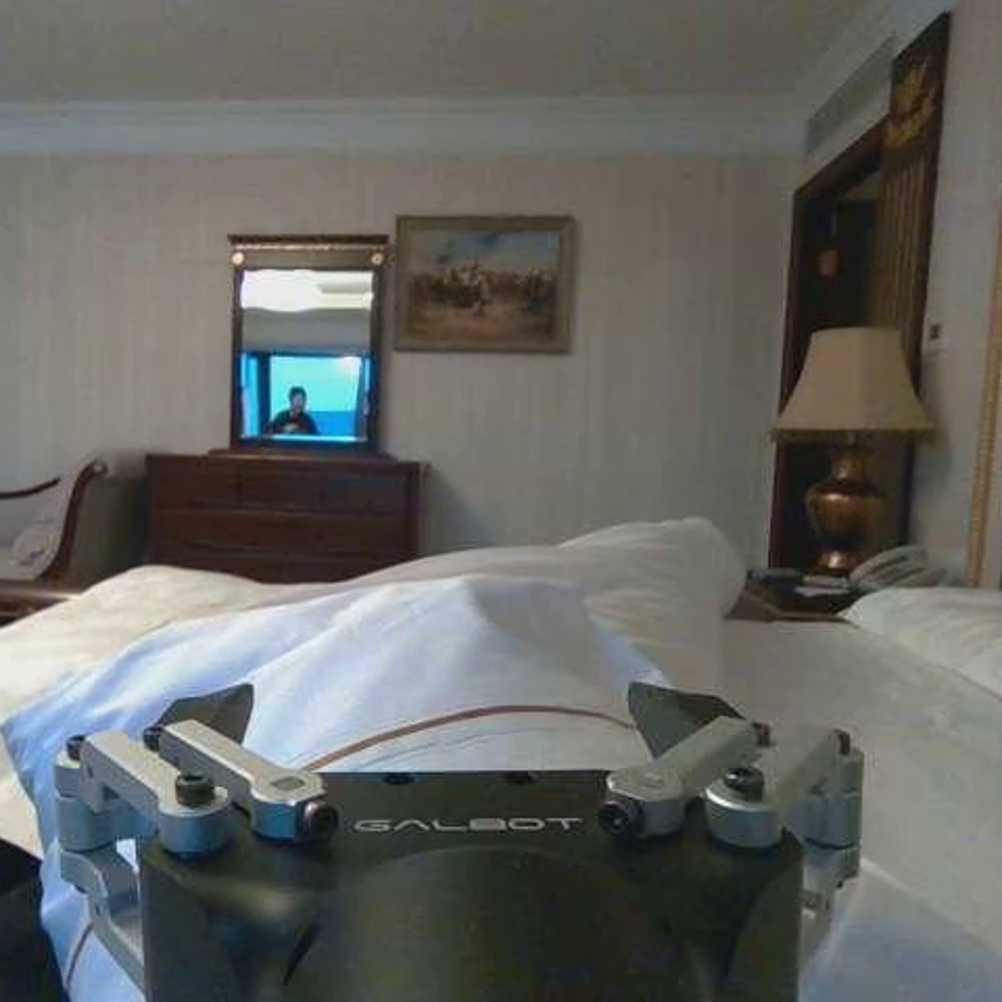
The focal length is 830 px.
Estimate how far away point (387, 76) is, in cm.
332.4
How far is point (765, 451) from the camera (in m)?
3.547
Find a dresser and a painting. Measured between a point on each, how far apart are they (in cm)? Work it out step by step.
Dresser: pixel (272, 516), depth: about 331.6 cm
Painting: pixel (485, 280), depth: about 361.5 cm
Offset across the image: about 136.3 cm
Depth offset = 361.5 - 331.6 = 29.9 cm
Straight-line distance = sqrt(offset across the image^2 + depth offset^2) = sqrt(136.3^2 + 29.9^2) = 139.5 cm
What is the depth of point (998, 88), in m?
2.078
